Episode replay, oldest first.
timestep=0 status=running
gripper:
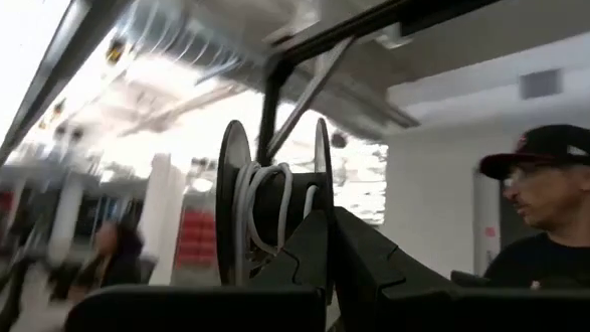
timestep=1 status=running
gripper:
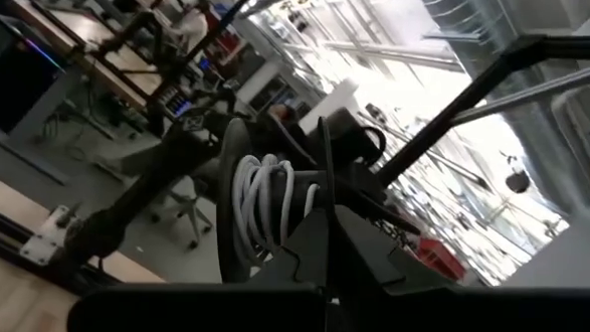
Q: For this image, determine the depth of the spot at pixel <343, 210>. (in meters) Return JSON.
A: {"value_m": 0.10}
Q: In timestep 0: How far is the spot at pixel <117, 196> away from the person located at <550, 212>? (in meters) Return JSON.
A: {"value_m": 5.32}
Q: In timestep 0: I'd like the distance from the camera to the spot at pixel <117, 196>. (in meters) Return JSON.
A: {"value_m": 4.89}
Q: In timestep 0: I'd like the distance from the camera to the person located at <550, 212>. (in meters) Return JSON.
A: {"value_m": 0.66}
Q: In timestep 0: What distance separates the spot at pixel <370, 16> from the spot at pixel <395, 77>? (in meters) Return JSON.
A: {"value_m": 3.45}
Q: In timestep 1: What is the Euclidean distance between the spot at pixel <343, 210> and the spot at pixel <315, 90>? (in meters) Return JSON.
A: {"value_m": 5.37}
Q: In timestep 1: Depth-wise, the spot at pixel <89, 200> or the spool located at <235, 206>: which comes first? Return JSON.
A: {"value": "spool located at <235, 206>"}
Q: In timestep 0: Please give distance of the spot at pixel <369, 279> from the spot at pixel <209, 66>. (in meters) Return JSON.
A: {"value_m": 3.03}
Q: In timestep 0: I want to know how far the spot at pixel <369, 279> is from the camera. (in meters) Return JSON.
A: {"value_m": 0.06}
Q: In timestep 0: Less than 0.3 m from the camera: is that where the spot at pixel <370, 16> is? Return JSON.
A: {"value": false}
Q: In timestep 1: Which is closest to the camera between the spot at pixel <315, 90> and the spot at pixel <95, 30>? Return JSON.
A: {"value": "spot at pixel <95, 30>"}
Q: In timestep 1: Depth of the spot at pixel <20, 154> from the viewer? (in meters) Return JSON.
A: {"value_m": 2.02}
